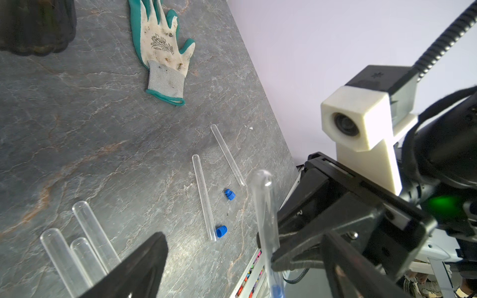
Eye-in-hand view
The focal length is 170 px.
Q1. how much left or right till im lined up with the blue stopper near (221, 231)
Answer in a sentence.
A1. I need to move sideways to line up with the blue stopper near (221, 231), and the move is 35 millimeters left.

Q2. What is the remaining forward travel for the fingers to reach the blue stopper near (221, 231)? Answer in a sentence.
A2. Measured along the approach axis, the fingertips are short of the blue stopper near (221, 231) by 145 millimeters.

